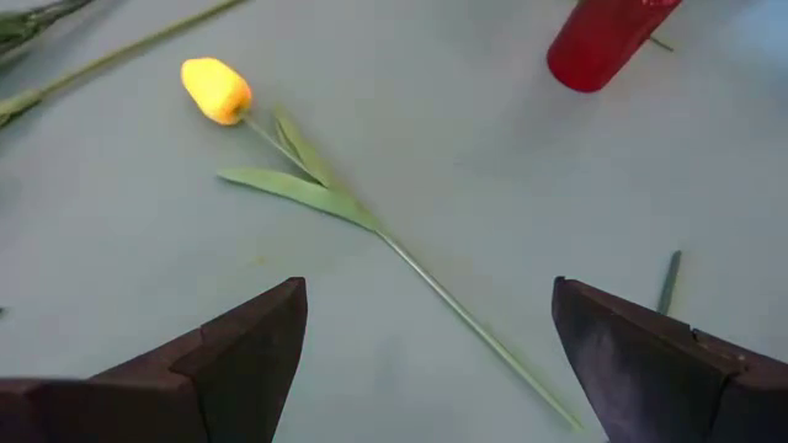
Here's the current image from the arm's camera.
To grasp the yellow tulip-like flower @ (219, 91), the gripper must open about 3 cm.
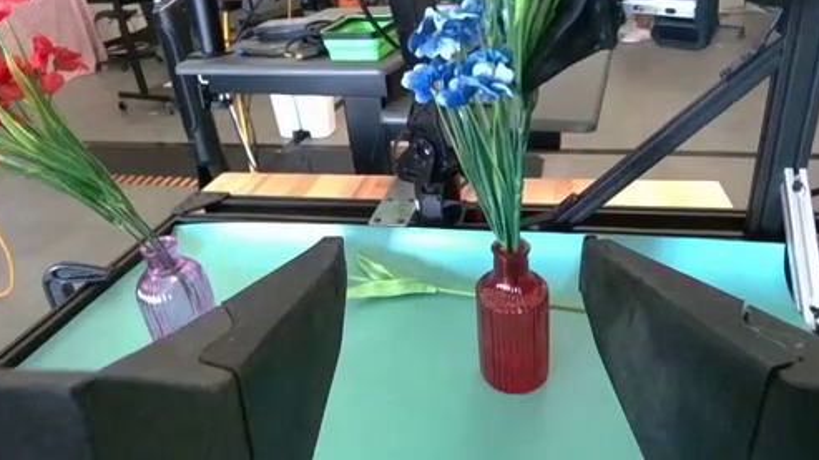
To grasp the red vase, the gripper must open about 6 cm.
